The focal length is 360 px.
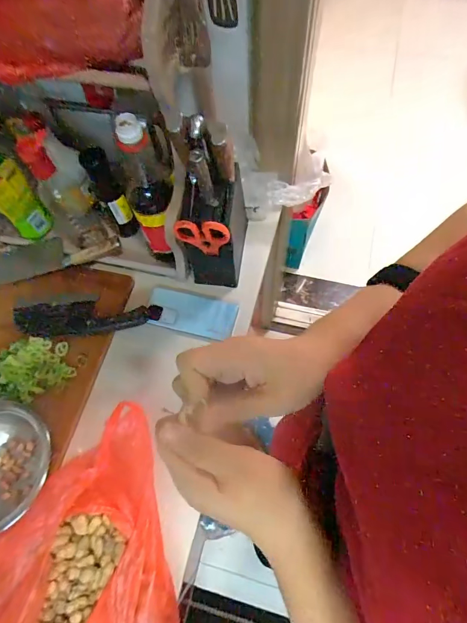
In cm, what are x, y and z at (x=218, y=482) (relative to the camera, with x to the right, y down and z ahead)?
(-1.0, 11.1, 23.6)

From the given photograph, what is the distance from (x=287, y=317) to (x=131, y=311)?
91.5cm

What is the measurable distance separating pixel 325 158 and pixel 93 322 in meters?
1.119

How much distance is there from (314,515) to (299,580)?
0.120 ft

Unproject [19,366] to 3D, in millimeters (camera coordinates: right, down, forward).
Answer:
(-356, 92, 606)

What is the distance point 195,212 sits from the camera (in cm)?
55.0

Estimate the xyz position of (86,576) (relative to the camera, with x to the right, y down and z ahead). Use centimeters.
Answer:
(-18.3, 33.1, 45.5)

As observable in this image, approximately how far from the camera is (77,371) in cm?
61.2

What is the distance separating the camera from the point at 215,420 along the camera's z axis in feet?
0.814

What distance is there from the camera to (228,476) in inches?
9.36

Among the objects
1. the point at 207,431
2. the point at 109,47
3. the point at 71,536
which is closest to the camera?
the point at 207,431

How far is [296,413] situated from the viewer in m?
0.262

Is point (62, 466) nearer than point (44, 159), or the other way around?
point (62, 466)

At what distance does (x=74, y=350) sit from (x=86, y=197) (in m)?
0.274

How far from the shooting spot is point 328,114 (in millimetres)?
1275

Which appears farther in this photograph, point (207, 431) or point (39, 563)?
point (39, 563)

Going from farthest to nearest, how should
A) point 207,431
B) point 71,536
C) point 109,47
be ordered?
point 71,536 > point 109,47 > point 207,431

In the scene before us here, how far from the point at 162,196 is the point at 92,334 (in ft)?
0.878

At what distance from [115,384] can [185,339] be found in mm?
135

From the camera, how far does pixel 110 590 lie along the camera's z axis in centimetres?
43.2

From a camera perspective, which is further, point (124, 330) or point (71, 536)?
point (124, 330)

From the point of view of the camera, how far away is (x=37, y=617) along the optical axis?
0.436 metres

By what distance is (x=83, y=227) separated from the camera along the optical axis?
704mm
